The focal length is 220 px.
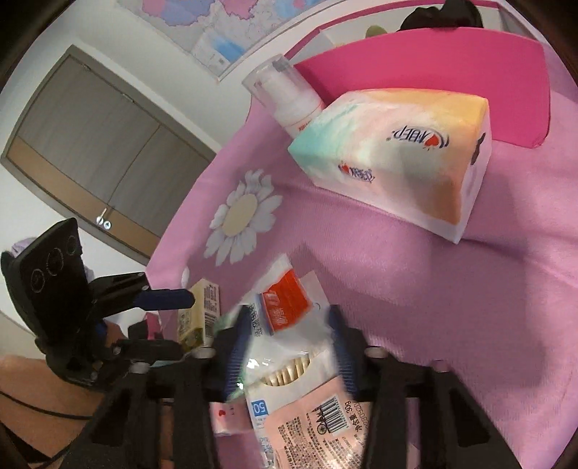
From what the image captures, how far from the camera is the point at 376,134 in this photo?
10.0 centimetres

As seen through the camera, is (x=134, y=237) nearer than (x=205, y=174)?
No

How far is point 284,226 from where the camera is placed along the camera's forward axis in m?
0.203

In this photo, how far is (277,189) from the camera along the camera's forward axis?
23.8 cm

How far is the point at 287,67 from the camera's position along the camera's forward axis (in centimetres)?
13.2

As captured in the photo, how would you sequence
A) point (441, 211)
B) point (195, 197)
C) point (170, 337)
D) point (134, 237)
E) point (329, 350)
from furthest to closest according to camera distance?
point (134, 237), point (195, 197), point (170, 337), point (329, 350), point (441, 211)

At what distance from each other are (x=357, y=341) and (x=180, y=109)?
58.08 inches

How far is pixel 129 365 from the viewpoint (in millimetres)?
110

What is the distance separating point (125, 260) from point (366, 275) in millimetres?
1566

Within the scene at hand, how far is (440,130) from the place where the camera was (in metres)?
0.075

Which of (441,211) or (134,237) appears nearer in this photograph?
(441,211)

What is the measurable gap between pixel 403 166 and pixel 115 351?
8.09 inches

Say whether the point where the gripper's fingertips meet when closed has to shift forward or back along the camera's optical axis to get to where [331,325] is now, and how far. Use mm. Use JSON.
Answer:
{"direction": "back", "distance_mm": 27}

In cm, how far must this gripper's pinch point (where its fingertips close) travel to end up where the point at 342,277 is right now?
4.1

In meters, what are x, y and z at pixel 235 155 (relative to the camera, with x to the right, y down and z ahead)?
(-0.105, -0.188, 0.384)

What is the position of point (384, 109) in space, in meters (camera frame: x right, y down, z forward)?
(0.056, -0.086, 0.103)

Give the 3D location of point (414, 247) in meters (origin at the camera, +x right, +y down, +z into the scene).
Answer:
(0.074, -0.004, 0.119)

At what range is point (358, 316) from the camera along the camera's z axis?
12.3 cm

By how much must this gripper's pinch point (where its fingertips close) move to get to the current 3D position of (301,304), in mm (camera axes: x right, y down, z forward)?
(5, -7, 0)

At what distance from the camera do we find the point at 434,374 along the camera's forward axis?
0.203 ft

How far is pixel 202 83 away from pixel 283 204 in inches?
32.07

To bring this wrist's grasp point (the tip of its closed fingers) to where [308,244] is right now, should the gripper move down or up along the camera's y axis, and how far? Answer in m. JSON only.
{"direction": "up", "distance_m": 0.044}

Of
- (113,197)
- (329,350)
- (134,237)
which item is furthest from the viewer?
(134,237)

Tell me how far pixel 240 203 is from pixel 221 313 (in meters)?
0.143

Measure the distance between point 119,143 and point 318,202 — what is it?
1432 mm

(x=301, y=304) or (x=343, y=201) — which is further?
(x=343, y=201)

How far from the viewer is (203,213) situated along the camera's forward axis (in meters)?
0.345
